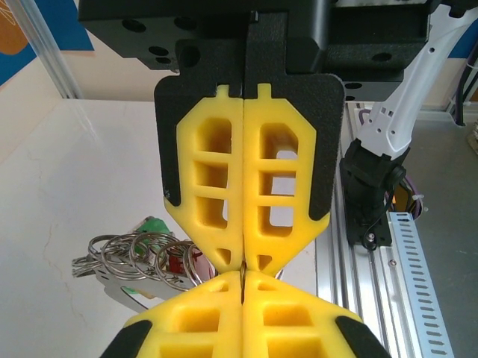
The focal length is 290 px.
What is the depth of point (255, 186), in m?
0.084
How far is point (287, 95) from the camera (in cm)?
7.4
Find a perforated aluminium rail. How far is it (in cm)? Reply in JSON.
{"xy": [435, 344], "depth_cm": 38.9}
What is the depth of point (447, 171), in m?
0.587
